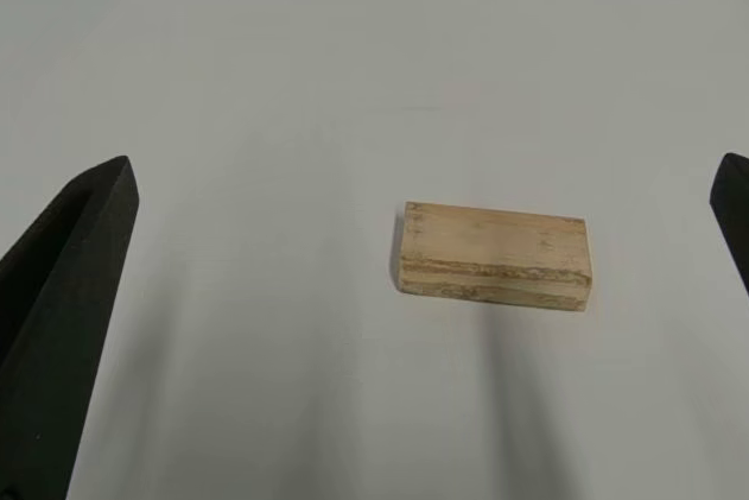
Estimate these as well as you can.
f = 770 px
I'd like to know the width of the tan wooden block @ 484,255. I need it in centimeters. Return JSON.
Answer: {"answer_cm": 3.1}
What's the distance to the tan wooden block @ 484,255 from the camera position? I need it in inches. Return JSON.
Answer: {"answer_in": 9.5}
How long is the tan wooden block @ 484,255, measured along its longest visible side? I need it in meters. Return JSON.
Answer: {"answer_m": 0.060}
